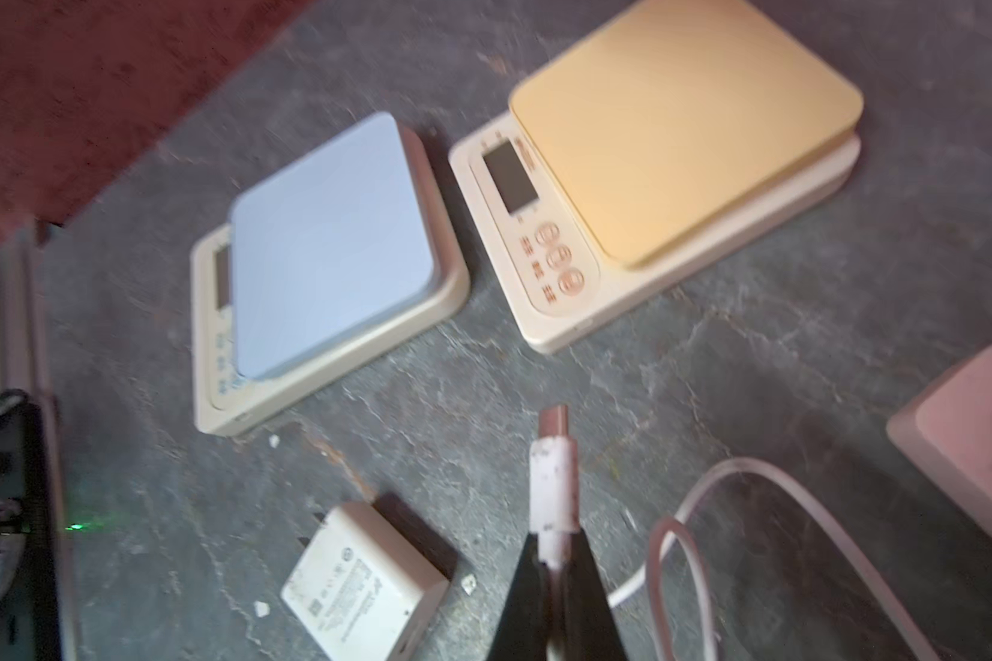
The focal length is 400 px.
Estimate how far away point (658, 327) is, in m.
0.196
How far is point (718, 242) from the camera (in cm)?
18.1
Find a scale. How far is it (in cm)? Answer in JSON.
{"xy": [679, 134], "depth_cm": 18.7}
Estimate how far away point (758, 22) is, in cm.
19.4
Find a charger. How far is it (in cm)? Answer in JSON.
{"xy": [362, 592], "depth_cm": 17.1}
